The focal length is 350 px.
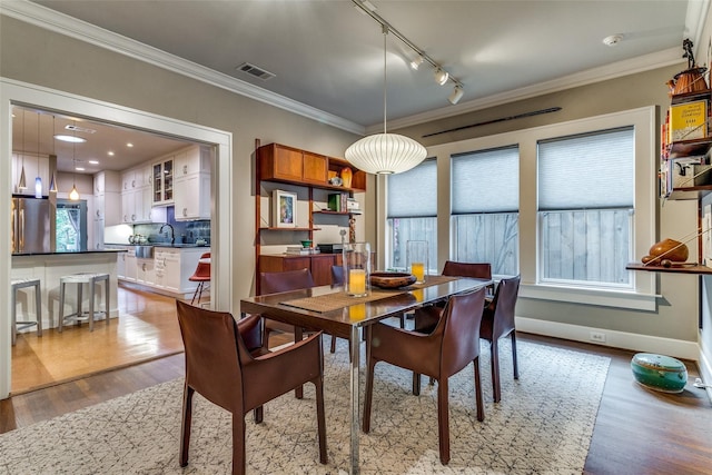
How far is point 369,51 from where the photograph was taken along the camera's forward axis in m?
3.06

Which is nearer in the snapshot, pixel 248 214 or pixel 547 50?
pixel 547 50

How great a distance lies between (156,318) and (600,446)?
4826 millimetres

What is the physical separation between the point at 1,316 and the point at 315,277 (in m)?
2.55

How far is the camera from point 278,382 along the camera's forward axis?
5.07 feet

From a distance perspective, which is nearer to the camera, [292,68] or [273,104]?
[292,68]

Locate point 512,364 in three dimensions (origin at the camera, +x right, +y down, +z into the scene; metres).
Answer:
(1.35, 1.10, 3.00)

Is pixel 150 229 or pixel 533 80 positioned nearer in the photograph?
pixel 533 80

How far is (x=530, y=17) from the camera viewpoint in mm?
2596

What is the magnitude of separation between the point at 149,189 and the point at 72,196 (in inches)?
53.9

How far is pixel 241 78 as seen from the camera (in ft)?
11.8

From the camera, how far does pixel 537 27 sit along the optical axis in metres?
2.73

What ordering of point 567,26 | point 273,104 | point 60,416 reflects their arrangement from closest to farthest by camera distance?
point 60,416, point 567,26, point 273,104

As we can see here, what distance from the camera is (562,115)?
12.2ft

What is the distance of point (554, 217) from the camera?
3.84 meters

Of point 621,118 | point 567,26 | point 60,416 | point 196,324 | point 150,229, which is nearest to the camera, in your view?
point 196,324

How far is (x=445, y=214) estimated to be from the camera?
454 cm

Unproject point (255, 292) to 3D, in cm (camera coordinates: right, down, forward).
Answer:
(-114, 61, 392)

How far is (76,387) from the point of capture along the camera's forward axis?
256 centimetres

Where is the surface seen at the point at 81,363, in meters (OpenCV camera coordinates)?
(-2.39, 1.10, 3.04)

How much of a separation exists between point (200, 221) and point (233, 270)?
3552 mm

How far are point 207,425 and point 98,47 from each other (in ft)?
9.66

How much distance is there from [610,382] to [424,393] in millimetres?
1458
